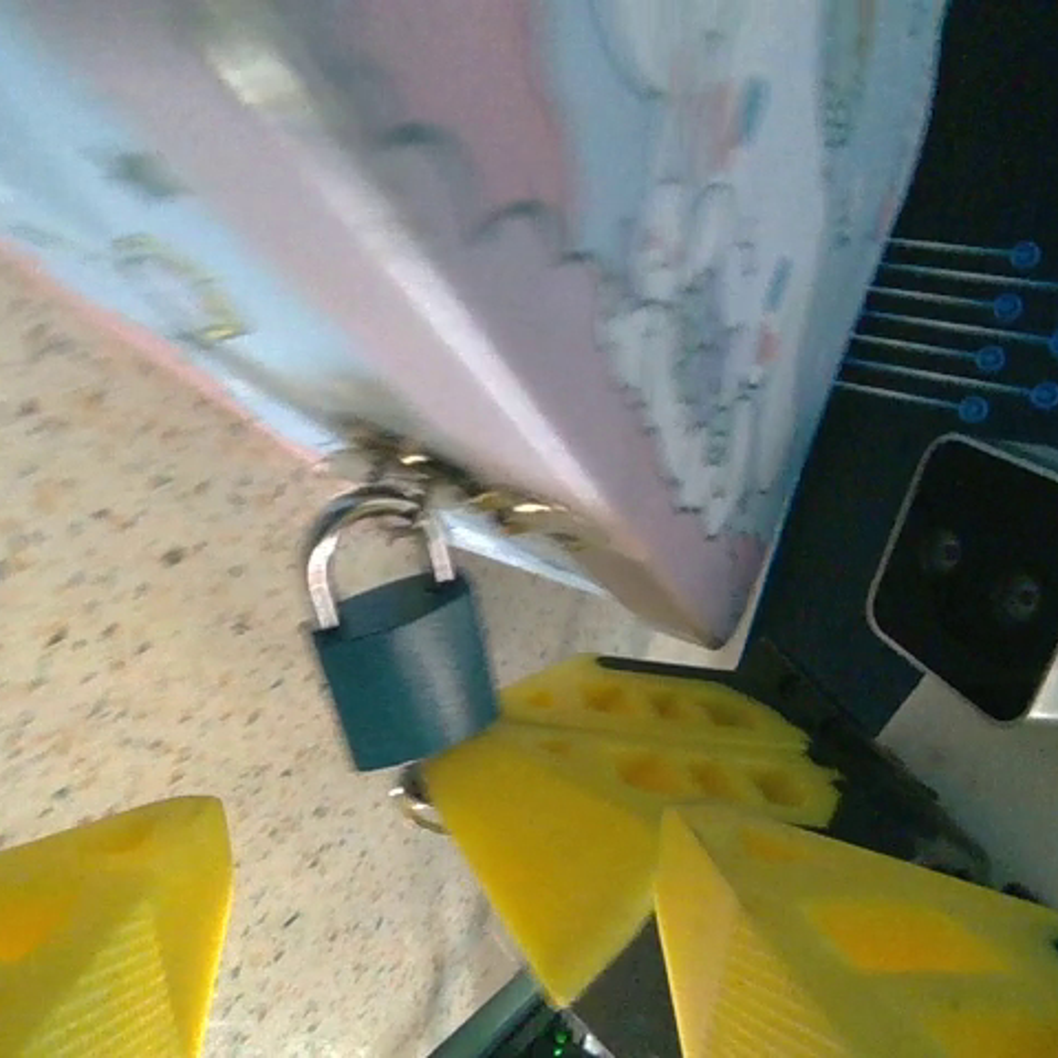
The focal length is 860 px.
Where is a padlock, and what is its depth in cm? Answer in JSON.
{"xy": [402, 651], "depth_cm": 11.7}
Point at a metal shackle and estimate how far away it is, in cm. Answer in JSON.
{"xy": [353, 508], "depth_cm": 11.1}
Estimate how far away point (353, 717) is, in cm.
12.2
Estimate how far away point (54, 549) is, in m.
0.124
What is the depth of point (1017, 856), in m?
0.149
